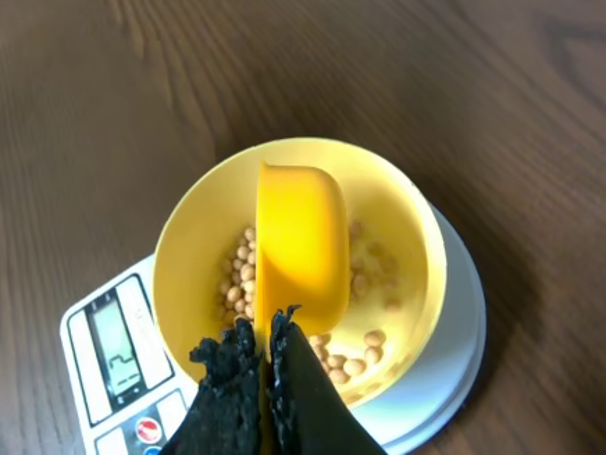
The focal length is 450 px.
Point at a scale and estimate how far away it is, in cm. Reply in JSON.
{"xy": [132, 390], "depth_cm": 23.8}
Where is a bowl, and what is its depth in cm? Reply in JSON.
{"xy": [398, 308], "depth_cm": 19.3}
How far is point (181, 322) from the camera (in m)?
0.196
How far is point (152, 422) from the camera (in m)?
0.227
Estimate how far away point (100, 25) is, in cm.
44.8
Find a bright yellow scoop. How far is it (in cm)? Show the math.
Pixel: (302, 276)
Endpoints: (255, 253), (347, 255)
Apparent size = √((347 − 255)² + (255 − 253)²) = 92 px
Physical size ≈ 3.1 cm
Distance = focal length × physical size / apparent size = 450 × 3.1 / 92 = 15.2 cm
